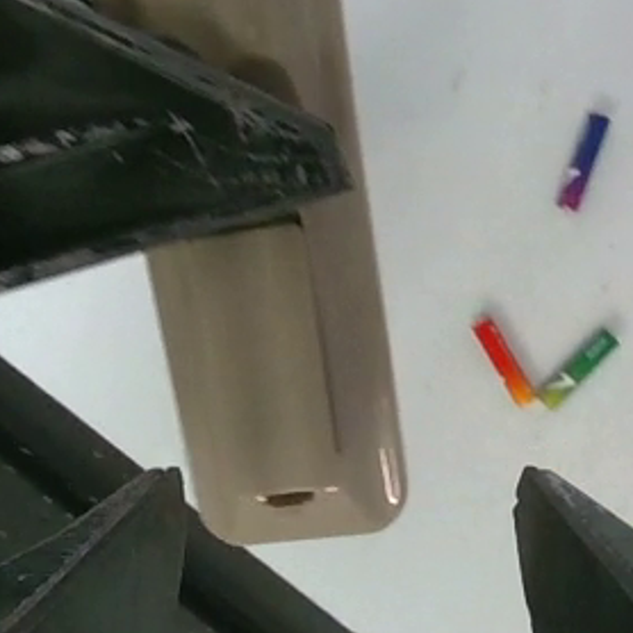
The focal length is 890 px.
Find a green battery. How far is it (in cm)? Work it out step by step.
Position in the image: (554, 392)
Edges: (544, 403), (611, 335)
Size in pixels = √((611 - 544)² + (403 - 335)²) = 95 px
Real size ≈ 4.2 cm
Depth = focal length · real size / size in pixels = 890 · 4.2 / 95 = 39.3 cm
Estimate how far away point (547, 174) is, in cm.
40.1
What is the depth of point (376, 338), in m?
0.197
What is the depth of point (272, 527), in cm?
20.3
